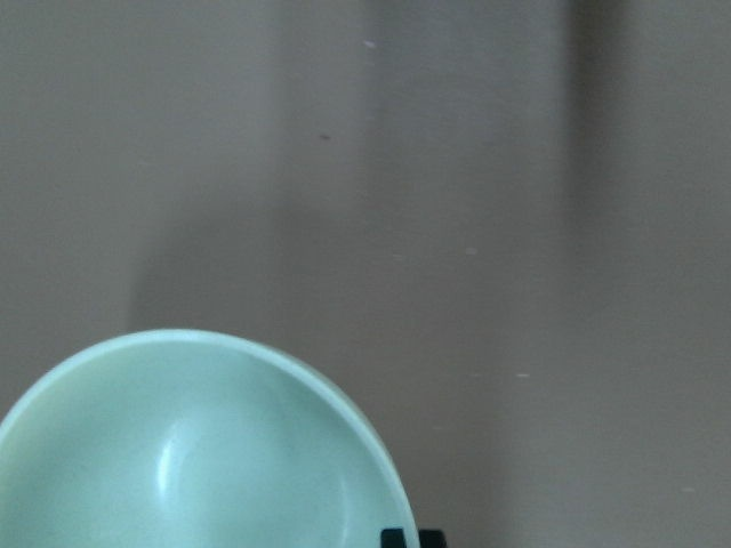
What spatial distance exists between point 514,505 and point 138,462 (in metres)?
0.150

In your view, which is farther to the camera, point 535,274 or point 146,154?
point 146,154

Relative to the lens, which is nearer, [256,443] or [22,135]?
[256,443]

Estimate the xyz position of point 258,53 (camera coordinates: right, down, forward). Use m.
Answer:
(-0.046, -0.094, 0.226)

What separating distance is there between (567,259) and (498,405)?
0.066 metres

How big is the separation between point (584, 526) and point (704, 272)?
112mm

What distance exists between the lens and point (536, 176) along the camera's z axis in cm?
21.2

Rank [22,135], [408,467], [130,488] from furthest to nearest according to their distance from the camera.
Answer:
1. [22,135]
2. [408,467]
3. [130,488]

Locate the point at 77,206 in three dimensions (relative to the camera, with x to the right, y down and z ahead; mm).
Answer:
(-132, -30, 241)

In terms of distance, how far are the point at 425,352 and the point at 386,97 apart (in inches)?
4.22

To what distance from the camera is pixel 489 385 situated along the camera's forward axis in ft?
0.713

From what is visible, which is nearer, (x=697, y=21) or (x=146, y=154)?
(x=697, y=21)

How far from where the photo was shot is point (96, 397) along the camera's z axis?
188 millimetres

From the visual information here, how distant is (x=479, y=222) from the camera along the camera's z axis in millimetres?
216

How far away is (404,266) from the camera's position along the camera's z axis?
22.1 cm

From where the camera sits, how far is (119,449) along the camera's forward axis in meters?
0.196

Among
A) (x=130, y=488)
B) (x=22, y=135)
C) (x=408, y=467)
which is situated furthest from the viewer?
(x=22, y=135)

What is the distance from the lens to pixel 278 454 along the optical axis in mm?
205

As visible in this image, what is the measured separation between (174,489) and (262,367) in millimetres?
59

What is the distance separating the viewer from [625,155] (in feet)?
0.677

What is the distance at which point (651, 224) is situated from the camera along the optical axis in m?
0.206

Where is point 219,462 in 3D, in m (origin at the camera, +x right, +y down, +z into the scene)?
(-0.057, 0.074, 0.206)

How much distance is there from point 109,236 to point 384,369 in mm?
138
